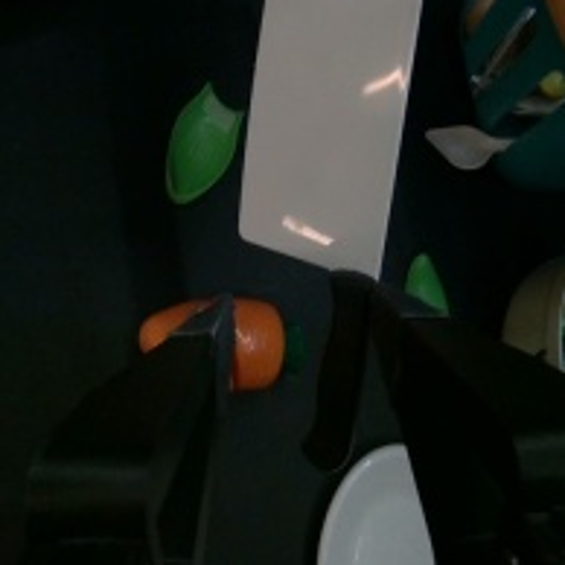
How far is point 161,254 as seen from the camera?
0.247m

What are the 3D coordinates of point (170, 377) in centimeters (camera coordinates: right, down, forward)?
(-2.3, 1.5, 9.5)

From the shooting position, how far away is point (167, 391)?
0.090 metres

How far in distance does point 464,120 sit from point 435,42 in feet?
0.163

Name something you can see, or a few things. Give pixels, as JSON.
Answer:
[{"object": "blade", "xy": [330, 91]}]

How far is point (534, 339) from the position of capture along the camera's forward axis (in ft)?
0.897

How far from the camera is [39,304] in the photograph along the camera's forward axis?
22.5 cm

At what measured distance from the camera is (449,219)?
0.309 metres

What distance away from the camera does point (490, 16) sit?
0.274 meters

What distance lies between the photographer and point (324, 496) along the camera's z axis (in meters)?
0.252

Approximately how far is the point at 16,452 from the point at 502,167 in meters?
0.311

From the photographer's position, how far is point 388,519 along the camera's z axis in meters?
0.257

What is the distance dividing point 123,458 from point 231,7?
10.24 inches

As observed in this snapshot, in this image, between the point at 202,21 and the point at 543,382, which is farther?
the point at 202,21

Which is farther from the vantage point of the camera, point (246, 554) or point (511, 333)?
point (511, 333)

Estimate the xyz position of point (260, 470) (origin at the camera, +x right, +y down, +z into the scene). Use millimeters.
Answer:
(-12, 74, 245)

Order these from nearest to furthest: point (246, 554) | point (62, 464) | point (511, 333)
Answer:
point (62, 464) → point (246, 554) → point (511, 333)

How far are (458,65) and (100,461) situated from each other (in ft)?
1.106
